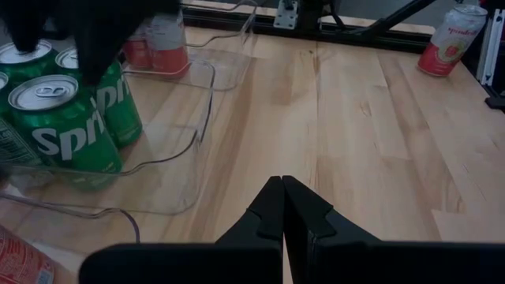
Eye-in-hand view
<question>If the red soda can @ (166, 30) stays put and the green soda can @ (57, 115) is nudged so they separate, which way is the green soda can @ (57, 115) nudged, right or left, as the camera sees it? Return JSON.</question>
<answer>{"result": "left"}</answer>
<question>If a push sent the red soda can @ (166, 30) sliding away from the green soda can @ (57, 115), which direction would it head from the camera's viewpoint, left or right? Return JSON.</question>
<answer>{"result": "right"}</answer>
